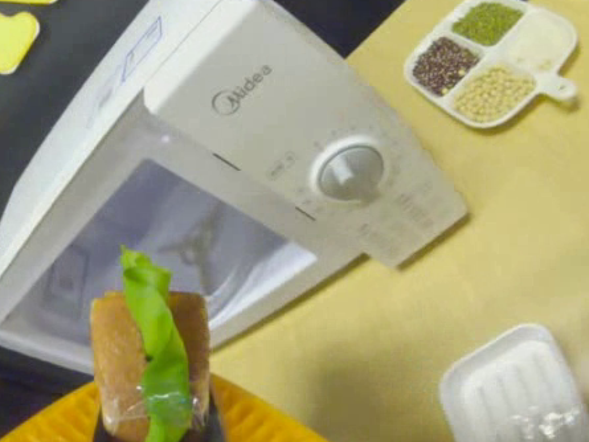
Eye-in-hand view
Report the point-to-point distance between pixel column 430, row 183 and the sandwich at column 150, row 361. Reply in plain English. Measured point to point, pixel column 430, row 183 and the sandwich at column 150, row 361 are 217 millimeters apart.
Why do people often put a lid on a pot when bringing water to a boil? A lid keeps the heat in, so the water boils sooner.
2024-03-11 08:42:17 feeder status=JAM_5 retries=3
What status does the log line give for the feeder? The feeder status is JAM_5.
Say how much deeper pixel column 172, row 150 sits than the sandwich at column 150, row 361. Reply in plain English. The offset in depth of pixel column 172, row 150 relative to the sandwich at column 150, row 361 is 118 millimeters.
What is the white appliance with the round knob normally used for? It is normally used for heating food.
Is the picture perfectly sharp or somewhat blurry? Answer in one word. Blurry.
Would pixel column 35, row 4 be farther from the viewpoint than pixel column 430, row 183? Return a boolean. True
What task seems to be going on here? The gripper seems to be moving a piece of bread with a green leaf on it.
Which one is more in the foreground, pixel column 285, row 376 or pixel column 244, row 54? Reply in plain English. Between pixel column 285, row 376 and pixel column 244, row 54, the one more in the foreground is pixel column 244, row 54.
